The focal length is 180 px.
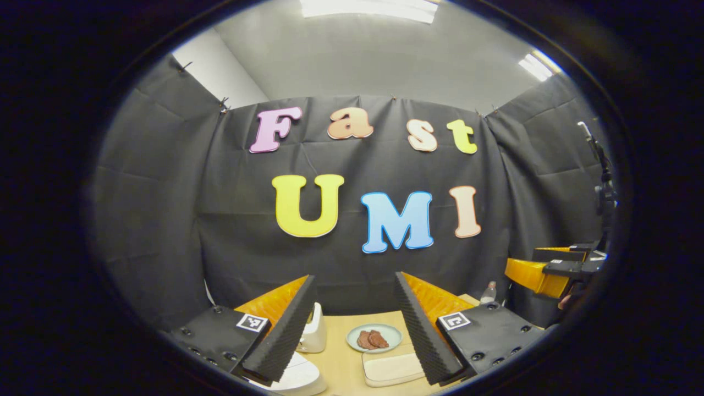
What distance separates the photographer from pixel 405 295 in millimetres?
106

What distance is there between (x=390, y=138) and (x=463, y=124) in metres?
0.513

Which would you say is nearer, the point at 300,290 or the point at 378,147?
the point at 300,290

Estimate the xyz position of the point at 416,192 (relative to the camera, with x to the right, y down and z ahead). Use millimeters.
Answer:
(314, -43, 818)

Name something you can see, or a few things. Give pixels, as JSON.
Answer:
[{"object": "small clear bottle", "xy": [488, 292]}]

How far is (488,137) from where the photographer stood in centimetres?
72.0

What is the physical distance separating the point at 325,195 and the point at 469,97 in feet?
9.211

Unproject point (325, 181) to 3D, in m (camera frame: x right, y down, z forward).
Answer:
(-0.126, -0.106, 0.833)

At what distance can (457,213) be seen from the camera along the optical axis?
30.81 inches

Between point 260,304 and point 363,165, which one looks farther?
point 363,165

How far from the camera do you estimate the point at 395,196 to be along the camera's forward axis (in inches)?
32.51

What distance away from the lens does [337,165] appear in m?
0.857

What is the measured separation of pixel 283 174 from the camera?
2.763 ft

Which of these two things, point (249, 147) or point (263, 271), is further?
point (249, 147)

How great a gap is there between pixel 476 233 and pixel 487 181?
31.6 centimetres

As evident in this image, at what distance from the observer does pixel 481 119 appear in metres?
0.760

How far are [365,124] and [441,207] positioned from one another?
650 mm

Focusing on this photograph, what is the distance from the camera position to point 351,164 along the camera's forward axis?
2.815ft
